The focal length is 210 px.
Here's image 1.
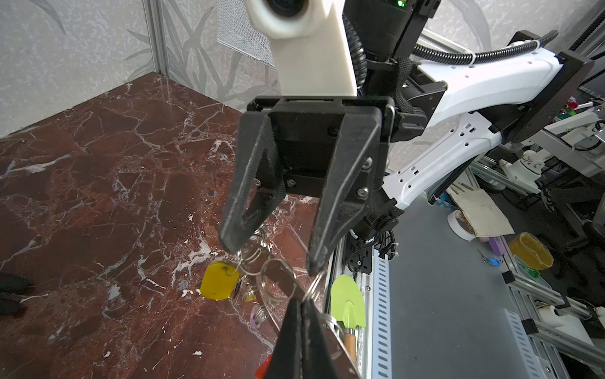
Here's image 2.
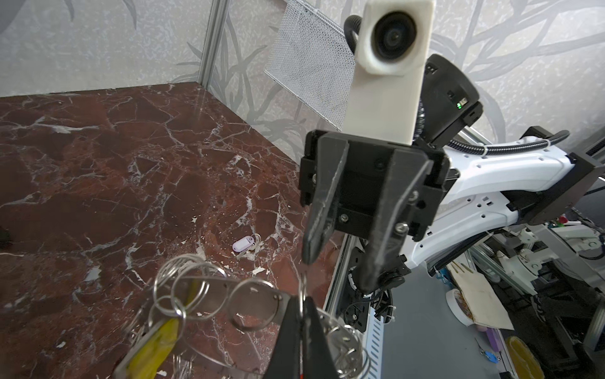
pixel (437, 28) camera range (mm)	518
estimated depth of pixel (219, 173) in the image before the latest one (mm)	536
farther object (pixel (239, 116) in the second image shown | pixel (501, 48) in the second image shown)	pixel (239, 116) in the second image shown
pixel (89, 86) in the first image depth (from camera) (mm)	559
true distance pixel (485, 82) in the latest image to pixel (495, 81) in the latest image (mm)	20
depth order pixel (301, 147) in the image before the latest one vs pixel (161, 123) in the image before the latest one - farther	pixel (161, 123) in the image before the latest one
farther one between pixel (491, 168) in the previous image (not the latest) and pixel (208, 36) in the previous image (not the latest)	pixel (491, 168) in the previous image (not the latest)
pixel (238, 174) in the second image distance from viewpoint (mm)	567
